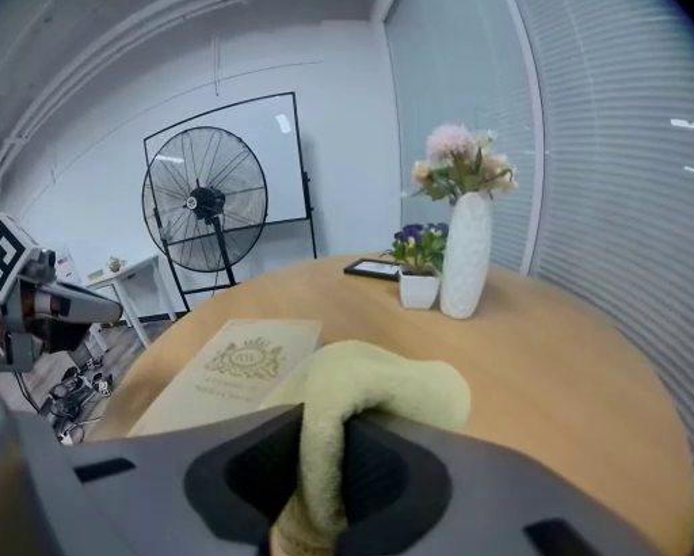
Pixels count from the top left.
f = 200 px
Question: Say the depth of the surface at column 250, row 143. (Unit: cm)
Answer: I'd say 123.6 centimeters.

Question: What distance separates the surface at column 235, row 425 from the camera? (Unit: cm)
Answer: Depth: 6.2 centimeters.

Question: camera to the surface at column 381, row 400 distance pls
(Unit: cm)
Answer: It's 8.3 centimeters away.

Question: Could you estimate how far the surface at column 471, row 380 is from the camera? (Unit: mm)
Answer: Around 213 millimeters.

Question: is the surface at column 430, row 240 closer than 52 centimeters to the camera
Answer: yes

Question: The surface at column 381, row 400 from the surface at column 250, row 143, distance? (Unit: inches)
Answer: I'd say 66.2 inches.

